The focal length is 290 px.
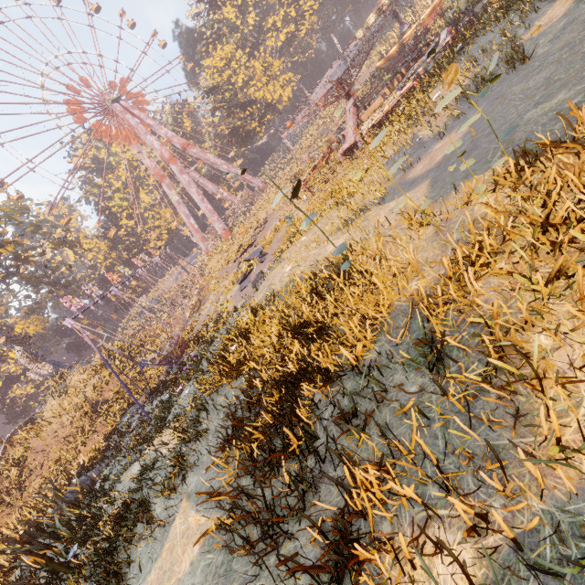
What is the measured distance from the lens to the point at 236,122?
1758 inches

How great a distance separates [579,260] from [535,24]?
9.21m

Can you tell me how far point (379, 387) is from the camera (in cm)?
335

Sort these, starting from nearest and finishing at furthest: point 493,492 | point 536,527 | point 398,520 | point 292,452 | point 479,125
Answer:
1. point 536,527
2. point 493,492
3. point 398,520
4. point 292,452
5. point 479,125

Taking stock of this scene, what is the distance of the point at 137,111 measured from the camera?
47625 mm

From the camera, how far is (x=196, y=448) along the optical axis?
5570 millimetres

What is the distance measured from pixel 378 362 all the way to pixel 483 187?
2.47m

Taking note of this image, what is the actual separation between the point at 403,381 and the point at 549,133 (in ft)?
13.6

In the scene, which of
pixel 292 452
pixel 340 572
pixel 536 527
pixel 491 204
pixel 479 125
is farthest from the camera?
pixel 479 125

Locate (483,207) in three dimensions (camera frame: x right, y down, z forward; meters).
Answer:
(2.72, -1.21, 4.15)

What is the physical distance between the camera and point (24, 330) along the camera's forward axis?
4778cm

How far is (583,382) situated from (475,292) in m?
1.40

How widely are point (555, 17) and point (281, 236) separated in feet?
42.3

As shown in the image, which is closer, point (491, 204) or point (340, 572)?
point (340, 572)

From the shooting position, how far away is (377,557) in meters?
2.19

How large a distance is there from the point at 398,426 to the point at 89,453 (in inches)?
889

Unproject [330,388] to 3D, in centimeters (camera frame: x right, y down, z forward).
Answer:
(50, 127, 384)

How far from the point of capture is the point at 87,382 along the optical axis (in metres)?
23.9

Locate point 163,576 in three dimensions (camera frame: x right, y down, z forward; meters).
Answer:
(-1.88, 4.12, 4.25)

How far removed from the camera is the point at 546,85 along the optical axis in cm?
527

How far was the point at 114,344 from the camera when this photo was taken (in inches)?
1110

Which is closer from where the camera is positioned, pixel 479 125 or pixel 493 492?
pixel 493 492
